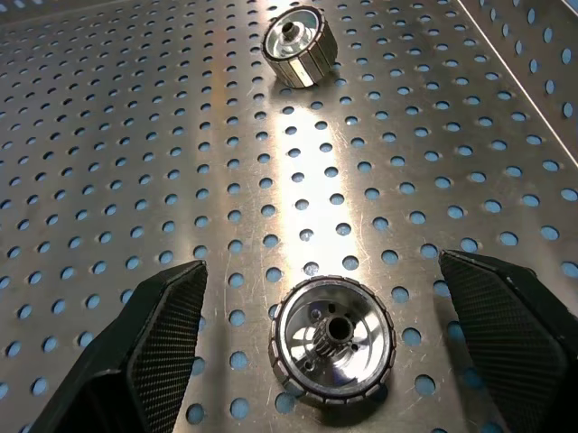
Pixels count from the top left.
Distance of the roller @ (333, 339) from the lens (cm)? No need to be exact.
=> Close to 10 cm.
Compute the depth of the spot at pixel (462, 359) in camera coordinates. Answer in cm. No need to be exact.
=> It's about 11 cm away.
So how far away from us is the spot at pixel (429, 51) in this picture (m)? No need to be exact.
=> The spot at pixel (429, 51) sits about 0.19 m away.
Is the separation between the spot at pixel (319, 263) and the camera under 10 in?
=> yes
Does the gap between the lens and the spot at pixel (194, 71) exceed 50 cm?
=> no
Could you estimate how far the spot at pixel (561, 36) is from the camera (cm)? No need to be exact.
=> I'd estimate 15 cm.
